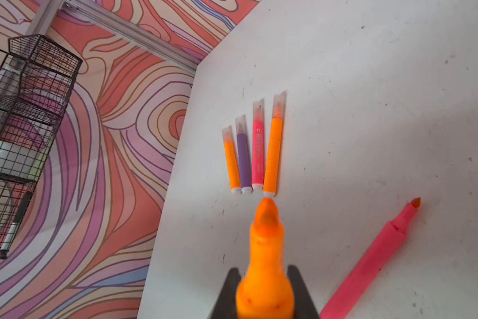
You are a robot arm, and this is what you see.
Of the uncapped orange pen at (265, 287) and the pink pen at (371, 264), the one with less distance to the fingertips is the uncapped orange pen.
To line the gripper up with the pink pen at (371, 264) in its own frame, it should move 0.085 m to the right and 0.082 m down.
